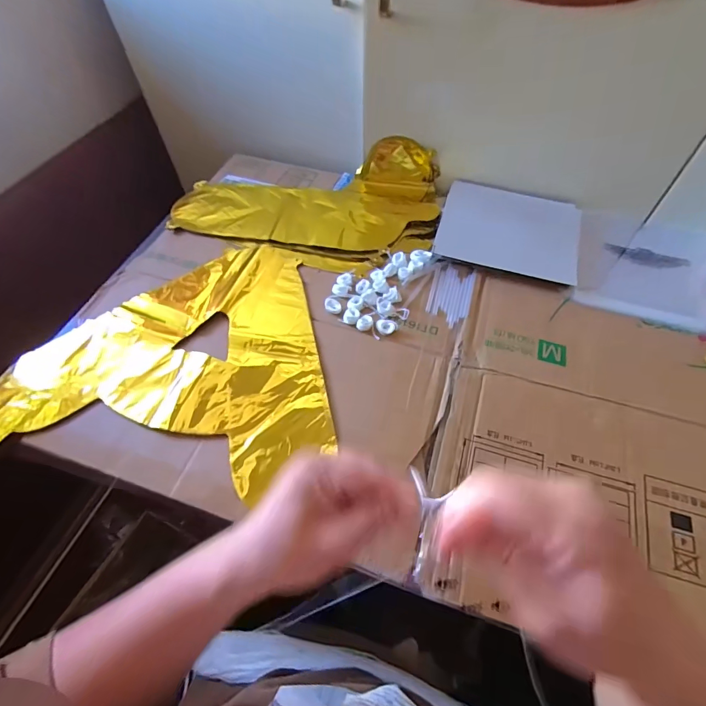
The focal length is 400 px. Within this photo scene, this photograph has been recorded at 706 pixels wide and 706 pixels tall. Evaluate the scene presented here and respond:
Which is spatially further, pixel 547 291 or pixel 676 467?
pixel 547 291

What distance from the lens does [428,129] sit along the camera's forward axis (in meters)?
0.696

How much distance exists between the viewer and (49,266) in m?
0.909

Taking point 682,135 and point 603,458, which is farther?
point 682,135

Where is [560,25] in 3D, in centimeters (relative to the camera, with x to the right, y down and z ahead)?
(29.6, -46.7, 56.8)

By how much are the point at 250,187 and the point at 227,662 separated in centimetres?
68.1

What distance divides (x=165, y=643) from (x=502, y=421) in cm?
35.3

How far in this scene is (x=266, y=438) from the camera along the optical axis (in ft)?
1.402

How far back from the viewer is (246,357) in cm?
48.1

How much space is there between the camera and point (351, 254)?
1.937 feet

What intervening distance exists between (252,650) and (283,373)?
1.056ft

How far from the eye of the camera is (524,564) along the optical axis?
0.163m

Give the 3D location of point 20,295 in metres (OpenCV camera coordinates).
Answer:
(-0.698, -0.120, 0.860)

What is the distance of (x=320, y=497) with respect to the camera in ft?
0.762

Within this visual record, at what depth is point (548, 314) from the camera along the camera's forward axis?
1.711 feet

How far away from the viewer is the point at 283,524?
0.232 meters

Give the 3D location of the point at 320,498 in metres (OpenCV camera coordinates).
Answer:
(-0.018, 0.084, 0.232)

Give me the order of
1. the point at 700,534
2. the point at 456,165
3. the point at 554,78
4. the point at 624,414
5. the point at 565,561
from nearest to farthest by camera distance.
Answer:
the point at 565,561 → the point at 700,534 → the point at 624,414 → the point at 554,78 → the point at 456,165

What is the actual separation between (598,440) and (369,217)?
444mm

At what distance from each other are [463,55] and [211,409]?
2.116 feet

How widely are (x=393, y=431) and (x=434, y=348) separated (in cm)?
12.3

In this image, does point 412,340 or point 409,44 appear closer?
point 412,340

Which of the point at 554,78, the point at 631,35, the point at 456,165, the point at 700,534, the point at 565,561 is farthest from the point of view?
the point at 456,165
